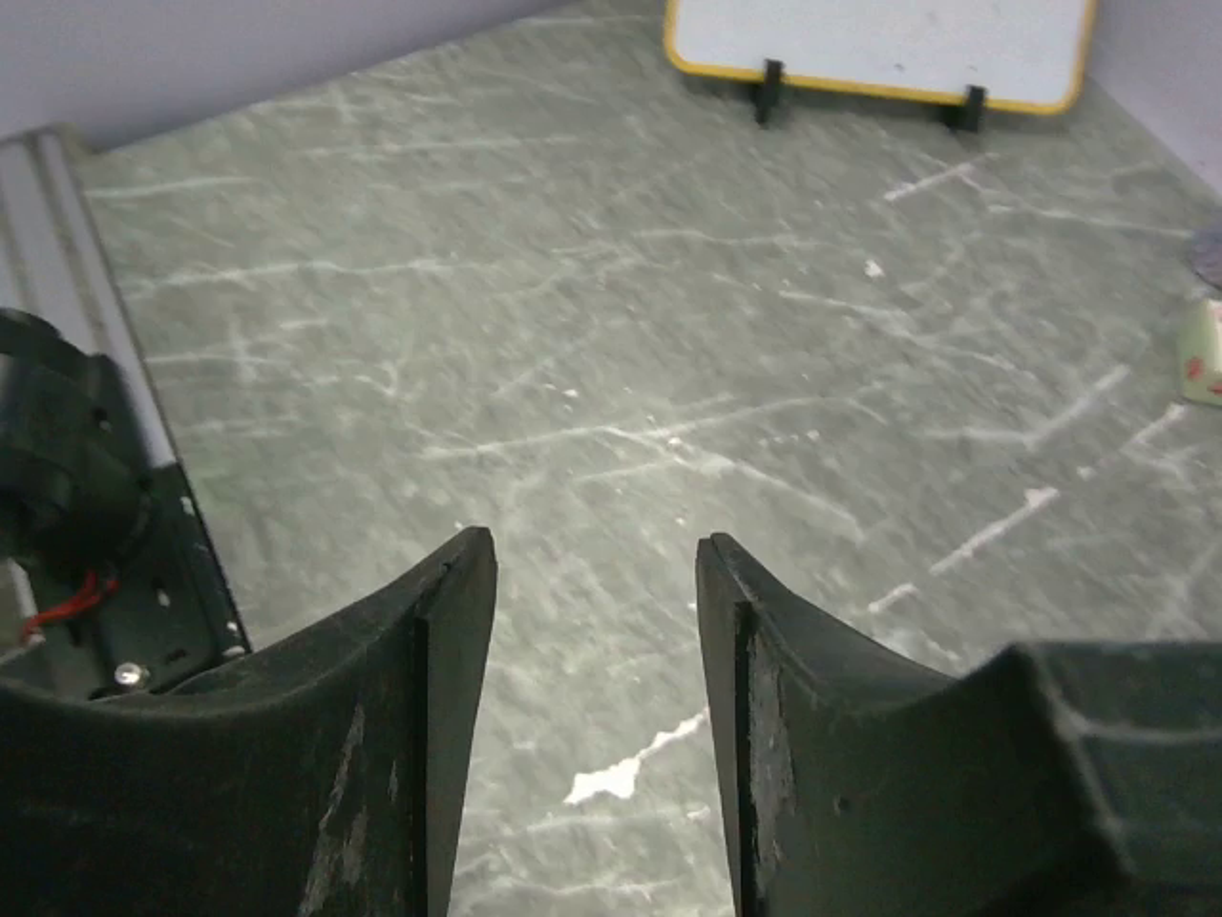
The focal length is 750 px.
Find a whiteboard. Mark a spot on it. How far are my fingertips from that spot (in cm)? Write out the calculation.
Where the fingertips would meet: at (609, 538), depth ≈ 14.9 cm
Whiteboard: at (879, 48), depth ≈ 52.7 cm
Forward = object depth − fingertip depth = 52.7 − 14.9 = 37.8 cm
Right of the fingertips ≈ 18.3 cm
Down from the fingertips ≈ -30.3 cm
Total distance = √(forward² + right² + down²) = √(37.8² + 18.3² + (-30.3)²) = 51.8 cm
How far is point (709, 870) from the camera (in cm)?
34.4
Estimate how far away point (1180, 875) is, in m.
0.028
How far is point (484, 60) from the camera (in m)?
0.559
